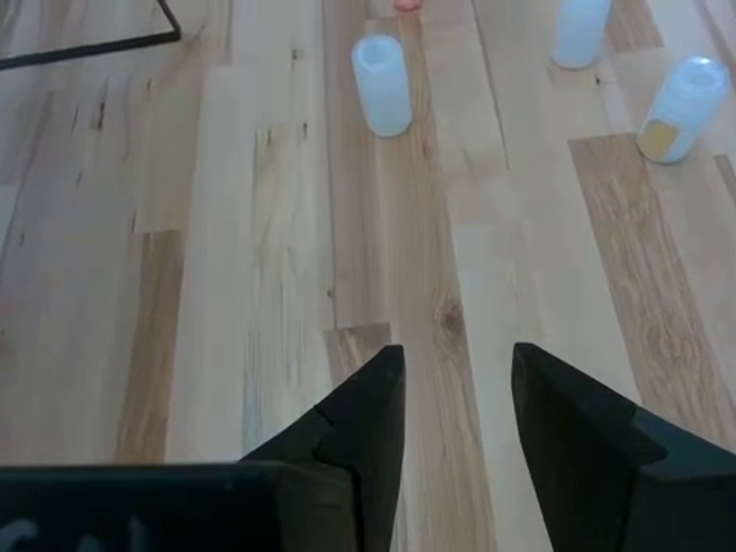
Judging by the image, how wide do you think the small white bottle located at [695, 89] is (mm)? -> about 32 millimetres
